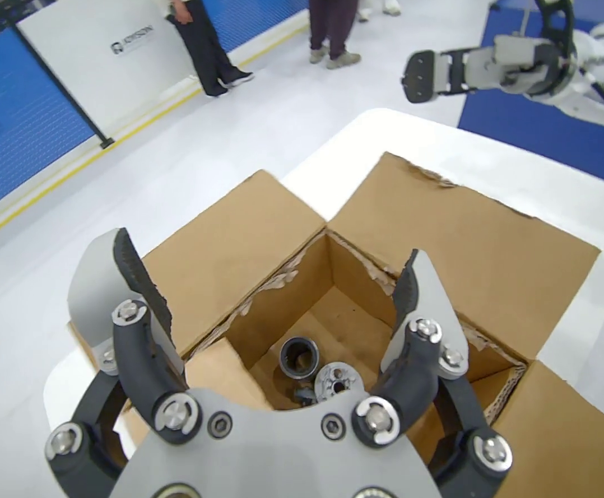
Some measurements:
Ranking point [90, 88] and point [232, 359] by distance from the camera, which comes out farther? Return JSON.
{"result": "point [90, 88]"}
Which one is less deep in the scene, point [389, 10] or point [119, 305]? Return JSON.
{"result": "point [119, 305]"}
Looking from the camera, how much further away is point [328, 15] than point [27, 377], in m? Roughly is fine. Return JSON.
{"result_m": 0.8}
Along the viewing direction, how far away is point [201, 145], in m? Roughly is fine. Return JSON.
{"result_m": 2.0}
Judging from the image, how far is point [90, 88] from point [27, 377], in m? Roughly is fine. Return JSON.
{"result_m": 2.3}
